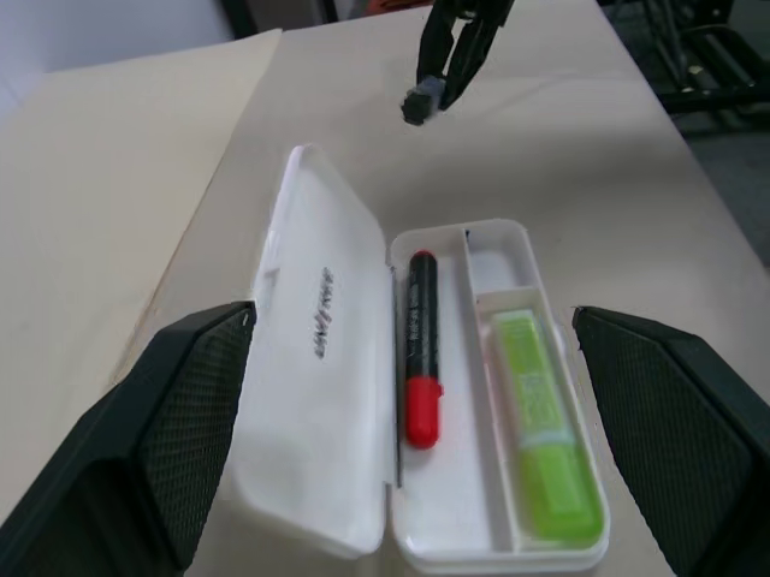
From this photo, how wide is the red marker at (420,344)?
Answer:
Approx. 1.6cm
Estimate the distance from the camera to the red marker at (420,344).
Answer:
Approx. 24.2cm
